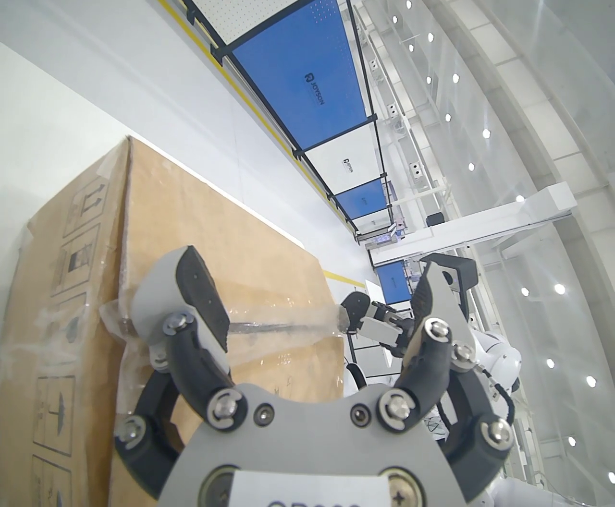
Which is nearer in depth, the closed brown cardboard box at 192,230 or the spot at 284,201?
(A) the spot at 284,201
(B) the closed brown cardboard box at 192,230
=> B
Which is nearer in depth, the spot at 289,113 or the spot at 403,10?
(A) the spot at 289,113
(B) the spot at 403,10
=> A
Which is nearer in depth, the spot at 549,193 or the spot at 318,90?
(A) the spot at 549,193
(B) the spot at 318,90
=> B
Which is nearer in depth, the spot at 73,213 or the spot at 544,198?
(A) the spot at 544,198
(B) the spot at 73,213
=> B
